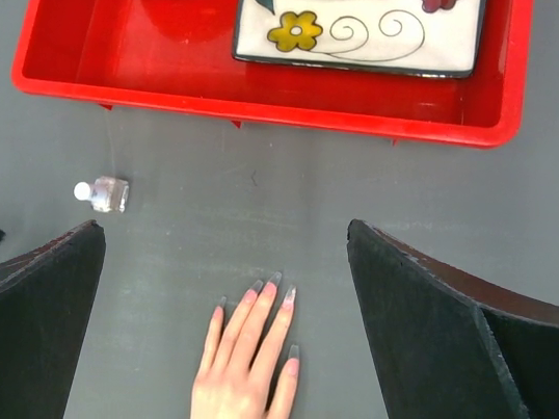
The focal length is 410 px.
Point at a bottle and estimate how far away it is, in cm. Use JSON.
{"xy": [107, 194], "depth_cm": 40.1}
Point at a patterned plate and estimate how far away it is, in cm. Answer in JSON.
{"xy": [415, 23], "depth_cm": 35.5}
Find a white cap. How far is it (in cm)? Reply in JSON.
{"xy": [82, 189], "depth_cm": 37.3}
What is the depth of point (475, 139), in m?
0.287
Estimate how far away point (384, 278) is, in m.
0.113
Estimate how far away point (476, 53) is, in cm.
33.2
